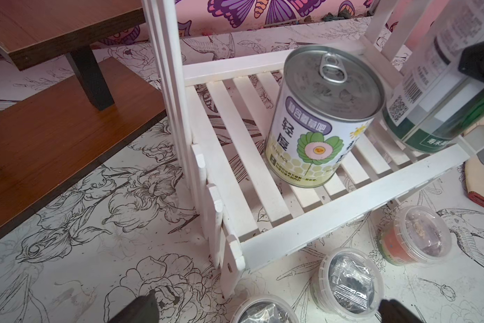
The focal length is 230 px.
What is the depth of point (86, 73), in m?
0.31
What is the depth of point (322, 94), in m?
0.16
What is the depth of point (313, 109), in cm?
14.7
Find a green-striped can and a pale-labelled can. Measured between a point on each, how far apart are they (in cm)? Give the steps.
Green-striped can: pixel (451, 64), depth ≈ 17.6 cm
Pale-labelled can: pixel (321, 118), depth ≈ 14.9 cm
Offset across the image ≈ 11.4 cm
Depth offset = 17.6 - 14.9 = 2.7 cm
Straight-line distance = √(offset across the image² + depth offset²) = √(11.4² + 2.7²) = 11.7 cm
